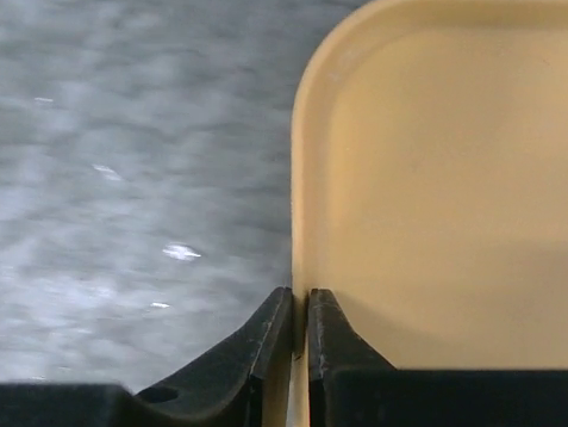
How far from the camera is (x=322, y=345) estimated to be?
97 mm

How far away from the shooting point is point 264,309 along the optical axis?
0.124 m

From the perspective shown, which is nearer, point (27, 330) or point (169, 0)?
point (169, 0)

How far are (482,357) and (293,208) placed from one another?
0.078 meters

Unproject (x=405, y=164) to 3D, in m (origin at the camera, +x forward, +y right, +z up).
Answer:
(0.146, 0.035, 0.014)

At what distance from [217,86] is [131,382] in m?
0.093

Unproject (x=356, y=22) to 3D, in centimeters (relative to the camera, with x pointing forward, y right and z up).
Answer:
(13.6, 1.9, 5.0)

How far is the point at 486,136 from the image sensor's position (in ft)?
0.476

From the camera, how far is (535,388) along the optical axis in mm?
32

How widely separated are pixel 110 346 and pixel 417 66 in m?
0.121

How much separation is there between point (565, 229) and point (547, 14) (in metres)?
0.062

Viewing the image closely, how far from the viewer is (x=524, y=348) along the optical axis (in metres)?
0.158

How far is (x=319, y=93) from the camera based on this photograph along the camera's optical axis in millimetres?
141

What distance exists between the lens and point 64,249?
0.151 meters

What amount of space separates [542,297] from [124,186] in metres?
0.130

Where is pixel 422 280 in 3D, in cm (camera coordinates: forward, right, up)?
(15.4, 4.2, -2.0)

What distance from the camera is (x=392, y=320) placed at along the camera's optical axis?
0.512 ft

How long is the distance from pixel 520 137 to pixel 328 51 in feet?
0.200

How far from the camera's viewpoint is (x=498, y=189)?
14.8 centimetres
